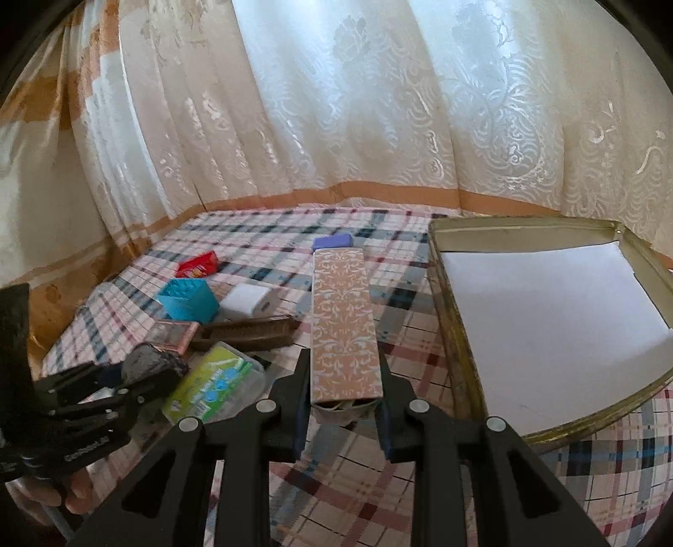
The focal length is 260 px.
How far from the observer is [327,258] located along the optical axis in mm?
124

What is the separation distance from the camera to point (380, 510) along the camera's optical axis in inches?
3.89

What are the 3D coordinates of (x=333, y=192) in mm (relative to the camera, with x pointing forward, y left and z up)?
(410, 10, 162)

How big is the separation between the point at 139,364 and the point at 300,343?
13.6cm

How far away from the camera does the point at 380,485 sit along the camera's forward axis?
0.111m

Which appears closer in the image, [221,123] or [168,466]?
[168,466]

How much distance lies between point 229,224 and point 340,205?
0.227m

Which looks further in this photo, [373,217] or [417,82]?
[373,217]

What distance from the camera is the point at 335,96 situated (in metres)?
0.311

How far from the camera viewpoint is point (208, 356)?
177mm

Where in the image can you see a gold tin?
(438, 269)

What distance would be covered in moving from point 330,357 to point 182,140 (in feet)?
2.084

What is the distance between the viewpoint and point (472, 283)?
20.8 centimetres

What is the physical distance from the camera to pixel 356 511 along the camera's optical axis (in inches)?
3.94

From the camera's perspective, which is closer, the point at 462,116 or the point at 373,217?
the point at 462,116

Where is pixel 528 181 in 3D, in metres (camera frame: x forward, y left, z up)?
(0.244, -0.243, 0.139)

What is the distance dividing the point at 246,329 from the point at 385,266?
0.151m

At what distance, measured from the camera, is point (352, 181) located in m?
0.396
